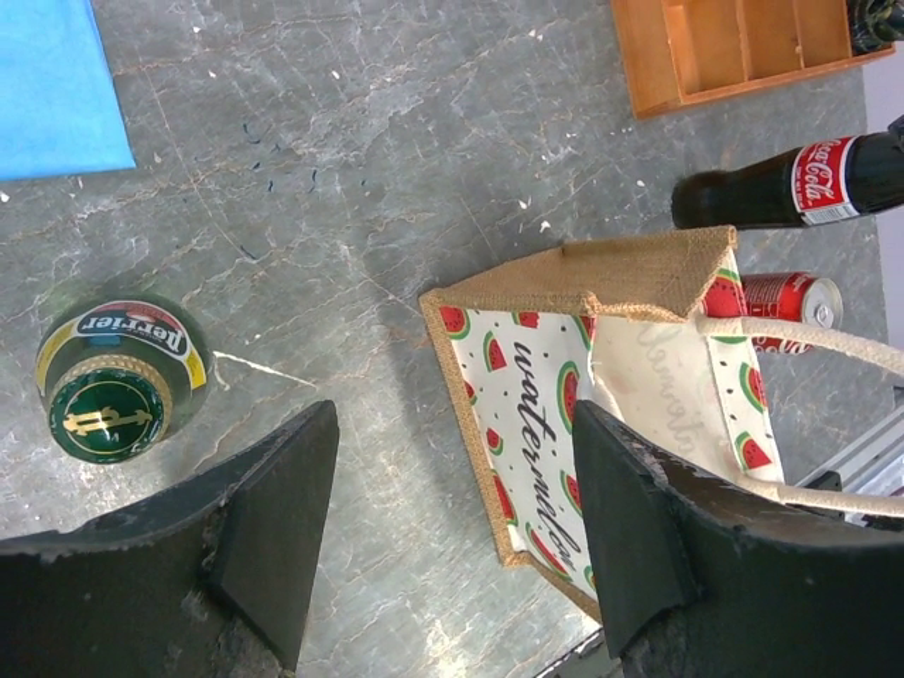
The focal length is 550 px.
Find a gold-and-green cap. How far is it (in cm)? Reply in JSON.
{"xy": [110, 403], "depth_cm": 13.6}
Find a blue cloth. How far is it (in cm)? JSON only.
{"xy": [61, 120], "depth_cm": 27.1}
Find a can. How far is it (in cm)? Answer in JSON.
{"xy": [798, 297], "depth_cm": 40.6}
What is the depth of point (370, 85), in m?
0.354
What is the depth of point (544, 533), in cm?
35.8
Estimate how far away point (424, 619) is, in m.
0.396
